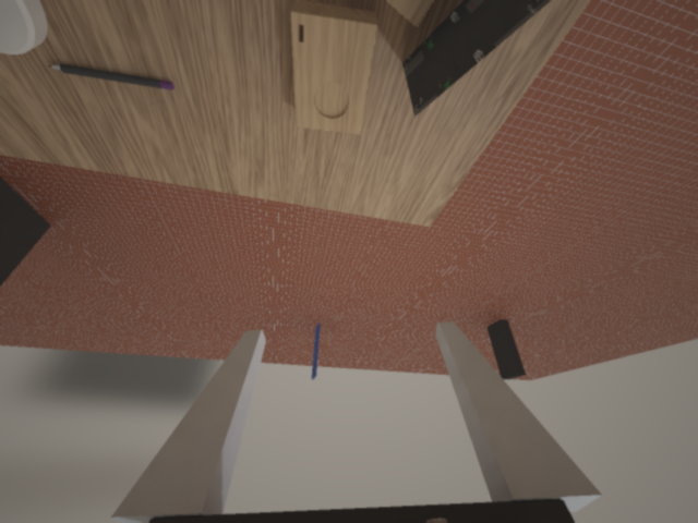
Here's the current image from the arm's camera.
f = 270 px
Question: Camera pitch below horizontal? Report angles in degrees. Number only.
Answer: 34

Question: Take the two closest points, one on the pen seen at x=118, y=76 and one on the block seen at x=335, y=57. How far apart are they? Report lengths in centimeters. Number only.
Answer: 12.9

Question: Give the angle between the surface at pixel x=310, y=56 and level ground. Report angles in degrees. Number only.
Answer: 0

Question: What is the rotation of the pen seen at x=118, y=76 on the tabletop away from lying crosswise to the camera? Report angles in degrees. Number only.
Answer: 9

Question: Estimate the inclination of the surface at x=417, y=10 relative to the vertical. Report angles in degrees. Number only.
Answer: 90

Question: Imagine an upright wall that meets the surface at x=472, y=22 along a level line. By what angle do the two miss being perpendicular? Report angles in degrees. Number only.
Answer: 90

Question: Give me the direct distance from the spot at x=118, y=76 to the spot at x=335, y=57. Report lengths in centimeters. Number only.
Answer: 22.2

